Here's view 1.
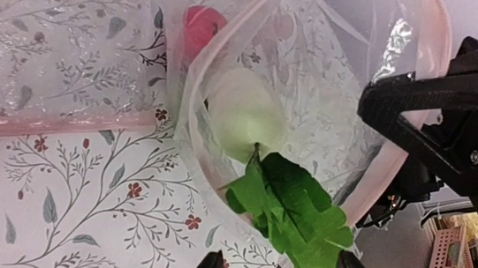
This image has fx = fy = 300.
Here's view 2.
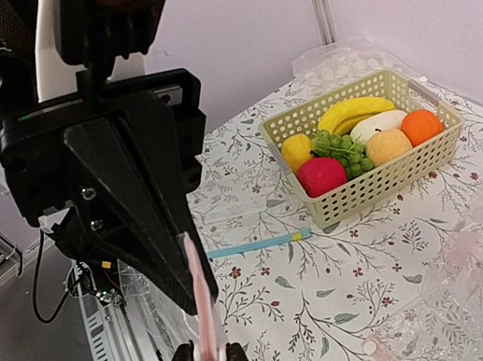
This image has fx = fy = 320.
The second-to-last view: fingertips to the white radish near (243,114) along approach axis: 108 mm
